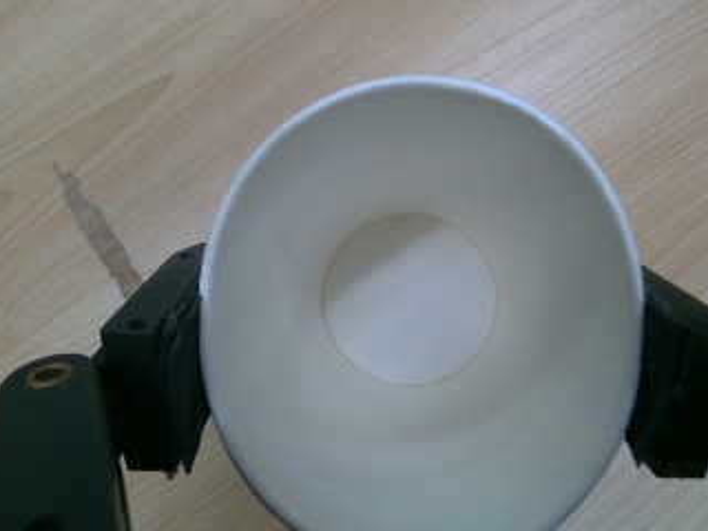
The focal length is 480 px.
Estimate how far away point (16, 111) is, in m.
0.174
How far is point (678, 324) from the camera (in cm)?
6.8
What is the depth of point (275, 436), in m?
0.085
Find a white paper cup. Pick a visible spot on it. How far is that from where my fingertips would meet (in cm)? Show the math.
Where the fingertips would meet: at (388, 274), depth ≈ 11.2 cm
White paper cup: at (421, 277), depth ≈ 13.3 cm
Ahead = object depth − fingertip depth = 13.3 − 11.2 = 2.1 cm
Right of the fingertips ≈ 1.1 cm
Down from the fingertips ≈ 0.1 cm
Straight-line distance = √(ahead² + right² + down²) = √(2.1² + 1.1² + 0.1²) = 2.4 cm
